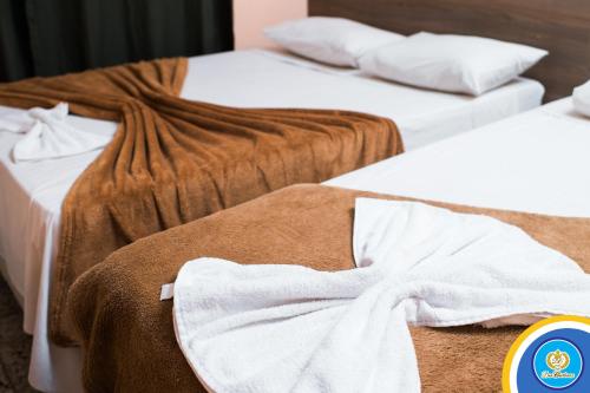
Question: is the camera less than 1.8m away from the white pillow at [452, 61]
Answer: No.

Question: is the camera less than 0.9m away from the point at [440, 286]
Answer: No.

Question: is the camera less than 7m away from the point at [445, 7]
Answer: Yes.

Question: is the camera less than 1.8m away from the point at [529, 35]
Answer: No.

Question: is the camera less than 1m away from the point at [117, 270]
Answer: No.

